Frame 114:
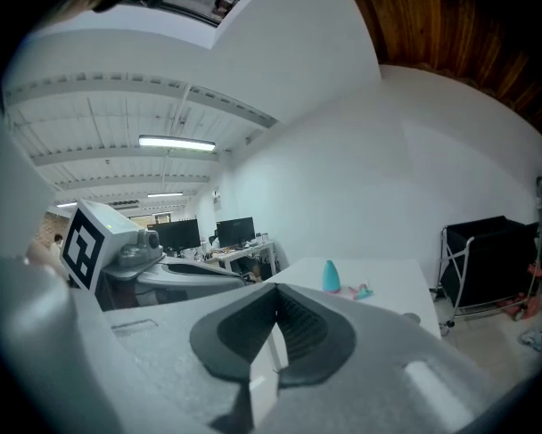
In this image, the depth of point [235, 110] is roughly 171 cm.
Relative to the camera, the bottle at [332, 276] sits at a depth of 51 cm.
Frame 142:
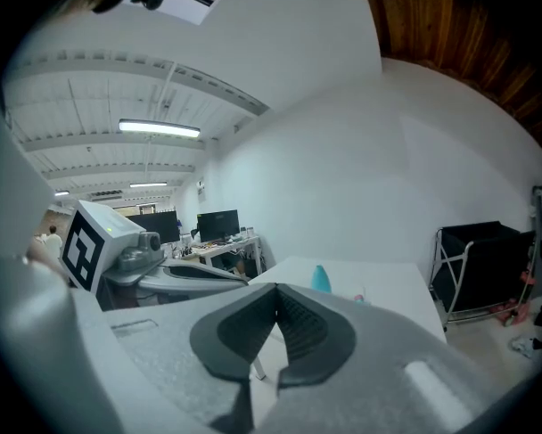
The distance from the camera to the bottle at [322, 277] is 42 cm.
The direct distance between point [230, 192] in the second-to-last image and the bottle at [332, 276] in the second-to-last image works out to 288 cm.
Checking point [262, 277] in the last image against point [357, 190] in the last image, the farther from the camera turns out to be point [357, 190] in the last image.
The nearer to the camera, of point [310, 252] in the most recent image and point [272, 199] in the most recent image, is point [310, 252] in the most recent image.
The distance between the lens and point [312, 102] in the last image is 132 cm.
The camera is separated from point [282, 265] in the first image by 224 cm.
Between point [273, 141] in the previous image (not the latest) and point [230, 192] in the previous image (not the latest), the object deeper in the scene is point [230, 192] in the previous image (not the latest).
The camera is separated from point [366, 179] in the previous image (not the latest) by 121 cm.
